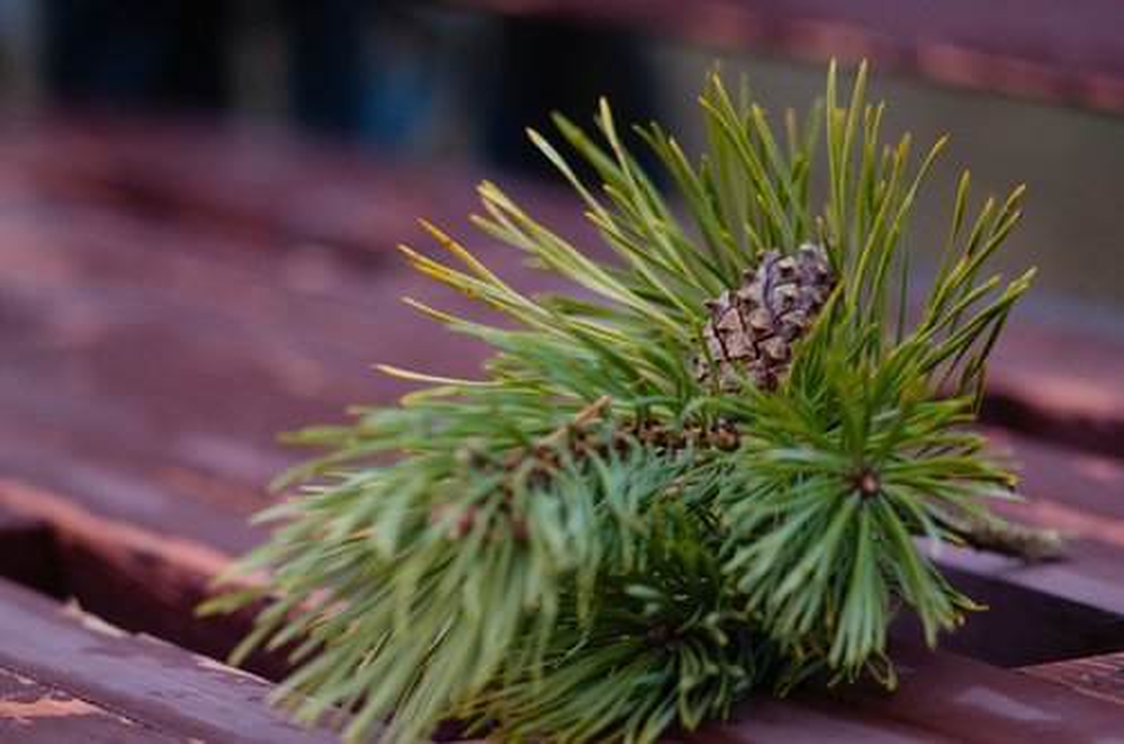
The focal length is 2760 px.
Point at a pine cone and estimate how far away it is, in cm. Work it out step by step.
Pixel: (765, 320)
Opposite edges: (711, 387), (821, 248)
Apparent size = sqrt((821 - 711)^2 + (387 - 248)^2) = 177 px
Real size: about 4.1 cm
Depth = focal length * real size / apparent size = 2760 * 4.1 / 177 = 63.9 cm
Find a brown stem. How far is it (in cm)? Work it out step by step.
Pixel: (1017, 540)
Opposite edges: (961, 533), (1064, 547)
Apparent size = sqrt((1064 - 961)^2 + (547 - 533)^2) = 104 px
Real size: about 2.7 cm
Depth = focal length * real size / apparent size = 2760 * 2.7 / 104 = 71.7 cm
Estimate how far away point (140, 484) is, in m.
0.866
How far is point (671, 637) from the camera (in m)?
0.616
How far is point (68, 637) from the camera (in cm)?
70.5
